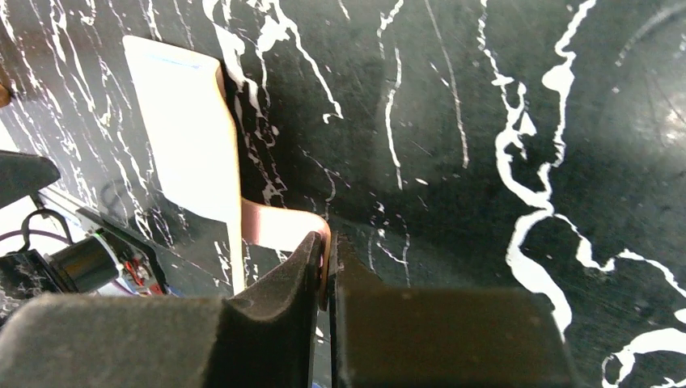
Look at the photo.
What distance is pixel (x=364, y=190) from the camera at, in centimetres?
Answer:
15.9
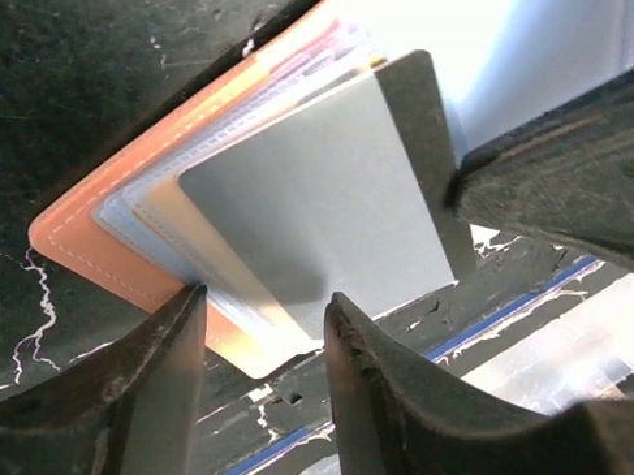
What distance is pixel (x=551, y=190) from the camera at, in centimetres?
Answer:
12.4
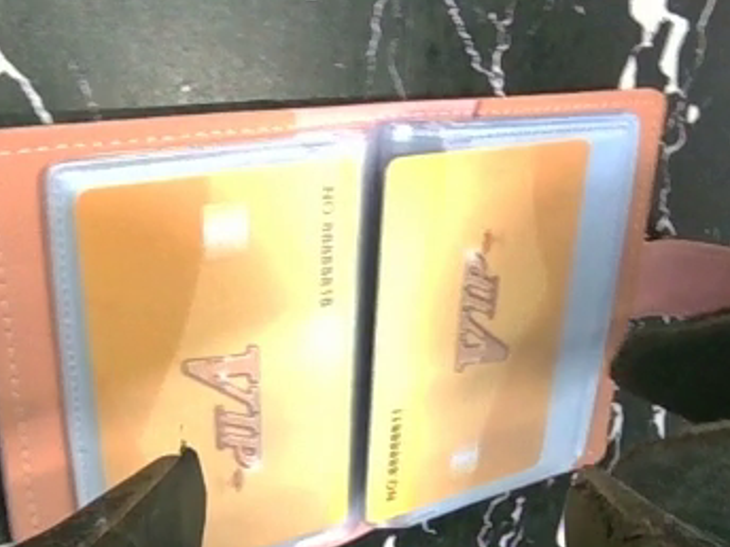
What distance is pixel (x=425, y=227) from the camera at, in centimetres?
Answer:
19.0
